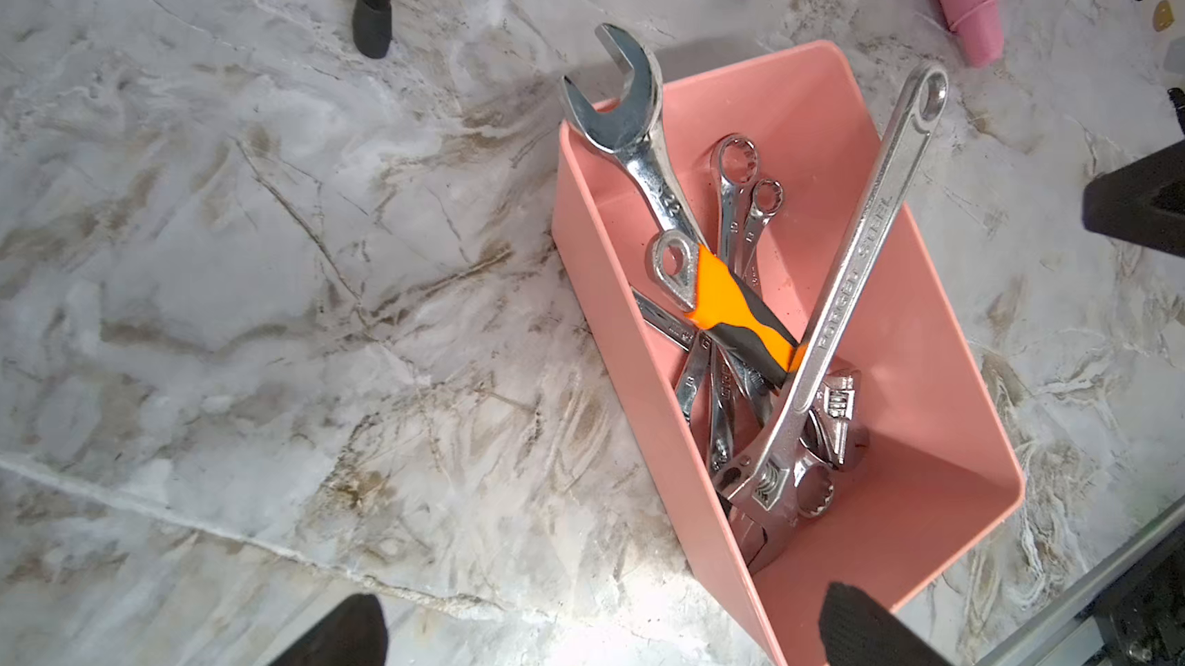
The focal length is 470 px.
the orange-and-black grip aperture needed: 26 millimeters
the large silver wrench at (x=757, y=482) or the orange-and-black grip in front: the orange-and-black grip
